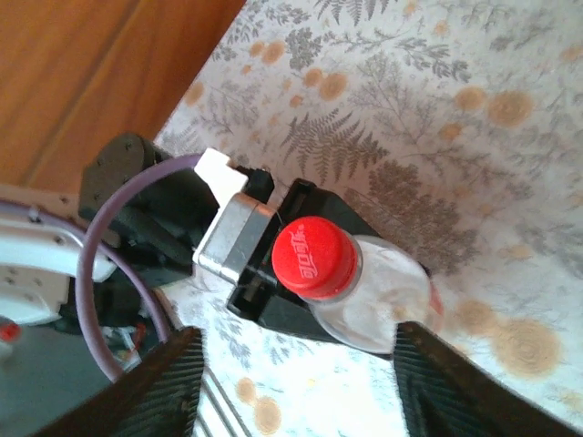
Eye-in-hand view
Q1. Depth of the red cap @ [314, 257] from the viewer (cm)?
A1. 12.7 cm

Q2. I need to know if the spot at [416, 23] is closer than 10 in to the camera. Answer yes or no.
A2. no

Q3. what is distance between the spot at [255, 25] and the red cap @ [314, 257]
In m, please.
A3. 0.593 m

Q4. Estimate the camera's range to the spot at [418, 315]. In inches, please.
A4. 7.1 in

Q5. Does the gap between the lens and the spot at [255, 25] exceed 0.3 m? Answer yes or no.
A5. yes

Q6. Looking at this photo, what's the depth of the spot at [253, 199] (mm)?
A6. 173 mm

